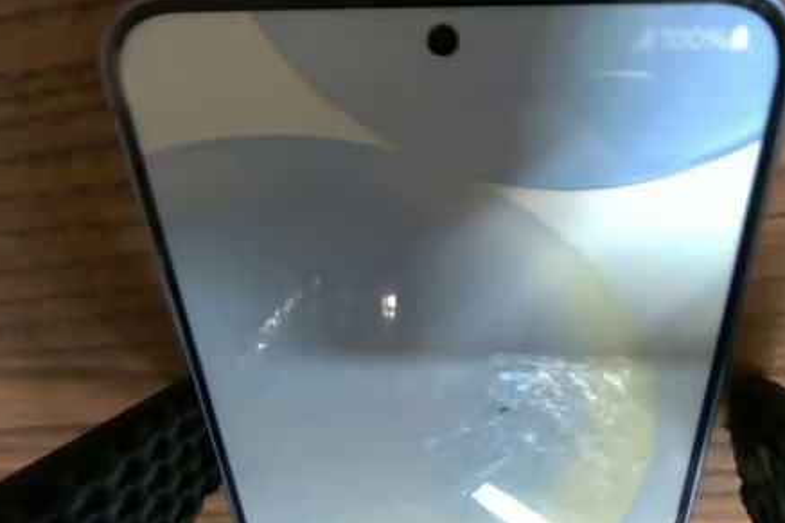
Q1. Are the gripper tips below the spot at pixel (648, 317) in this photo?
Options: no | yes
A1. yes

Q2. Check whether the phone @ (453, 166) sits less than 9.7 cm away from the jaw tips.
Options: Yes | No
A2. Yes

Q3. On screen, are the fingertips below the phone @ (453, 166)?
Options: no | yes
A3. yes

